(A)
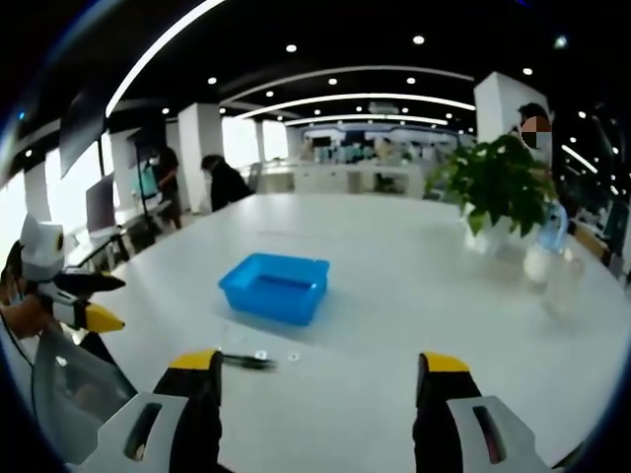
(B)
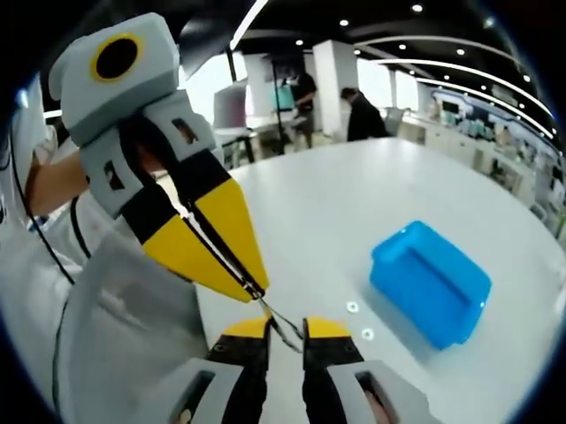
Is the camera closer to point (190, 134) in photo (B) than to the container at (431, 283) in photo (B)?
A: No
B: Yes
B
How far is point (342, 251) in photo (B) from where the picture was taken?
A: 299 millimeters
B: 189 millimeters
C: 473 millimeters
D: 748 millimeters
A
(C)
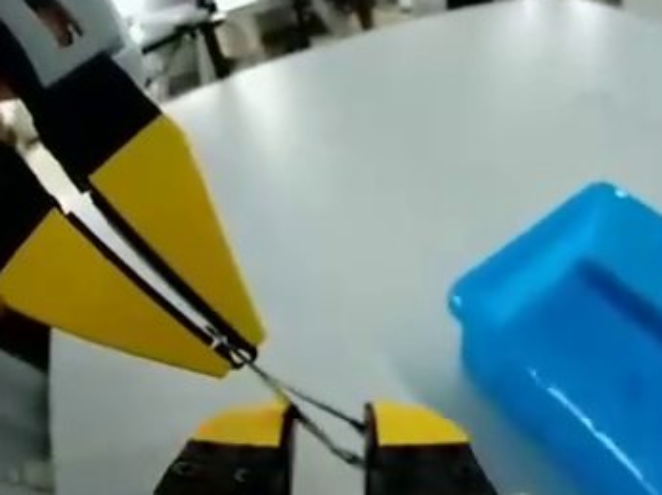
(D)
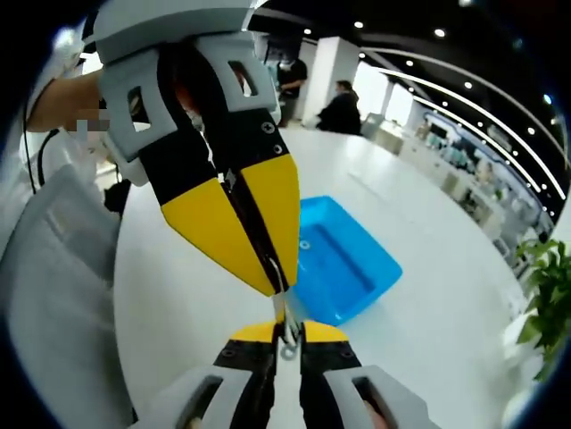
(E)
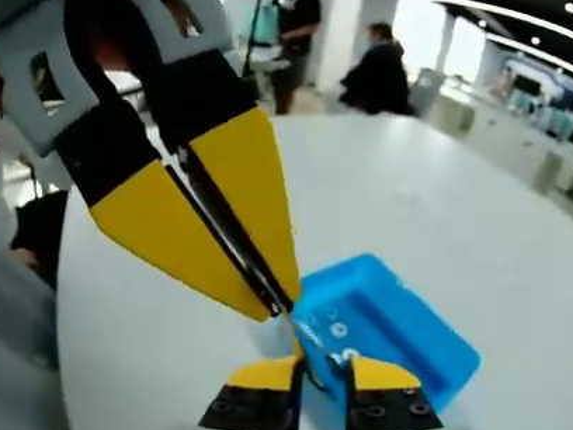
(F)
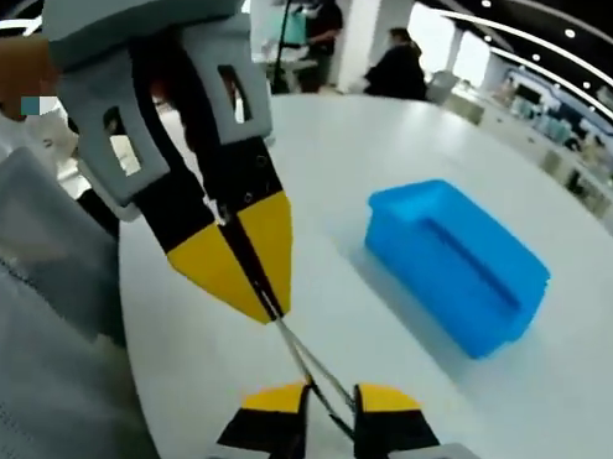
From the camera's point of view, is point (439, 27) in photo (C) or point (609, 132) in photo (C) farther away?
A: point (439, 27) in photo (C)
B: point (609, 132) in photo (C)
A
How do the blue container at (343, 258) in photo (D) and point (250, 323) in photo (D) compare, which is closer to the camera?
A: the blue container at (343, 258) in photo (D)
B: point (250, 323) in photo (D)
B
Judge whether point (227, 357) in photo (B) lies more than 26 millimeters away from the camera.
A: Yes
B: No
A
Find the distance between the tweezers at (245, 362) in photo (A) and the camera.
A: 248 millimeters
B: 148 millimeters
A
